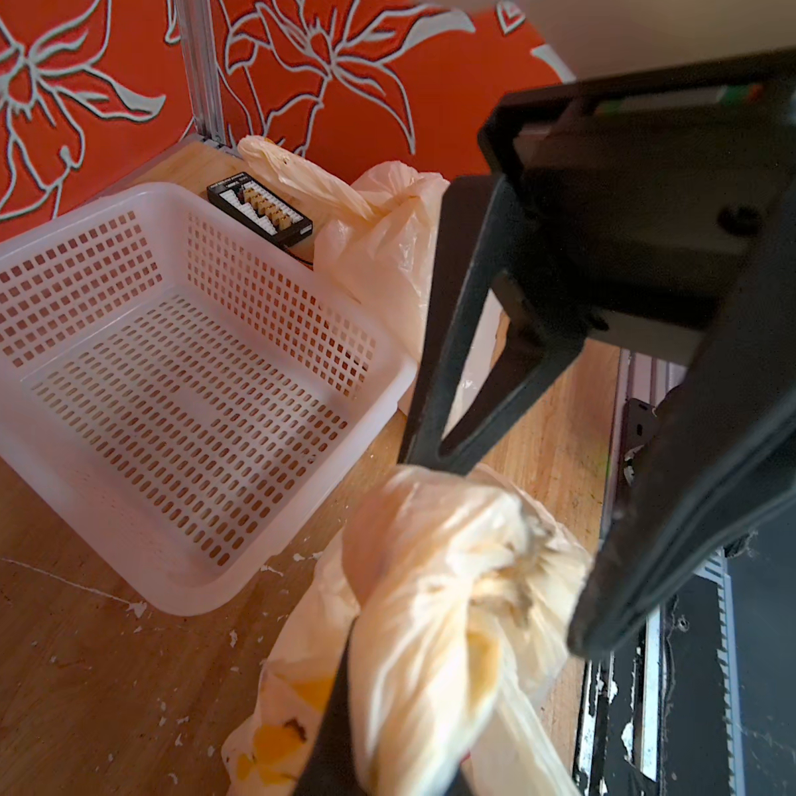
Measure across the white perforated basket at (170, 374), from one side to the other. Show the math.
True span ≈ 27.1 cm
Edge pixels: (29, 483), (269, 243)
Span in the image = √((269 - 29)² + (483 - 243)²) = 339 px
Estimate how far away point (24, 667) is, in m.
0.31
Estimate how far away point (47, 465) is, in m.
0.29
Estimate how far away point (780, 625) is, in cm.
41.9
